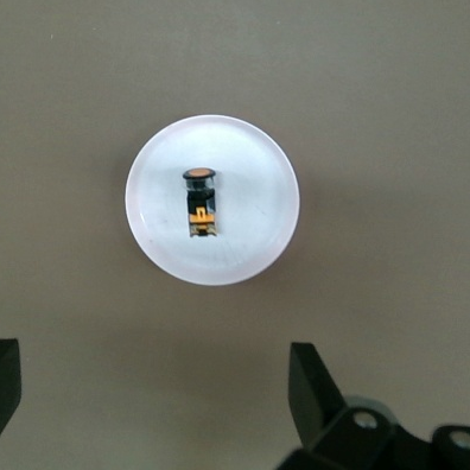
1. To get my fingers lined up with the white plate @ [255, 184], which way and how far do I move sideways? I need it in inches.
Right: 3 in
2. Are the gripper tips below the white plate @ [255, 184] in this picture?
Yes
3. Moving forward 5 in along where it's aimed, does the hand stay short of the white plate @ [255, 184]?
Yes
